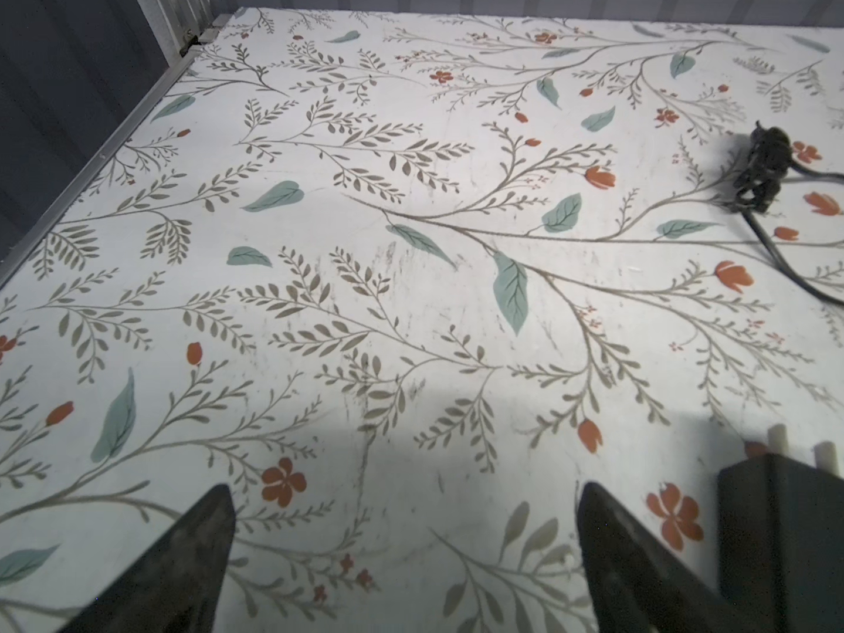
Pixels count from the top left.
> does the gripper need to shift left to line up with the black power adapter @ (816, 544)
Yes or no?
No
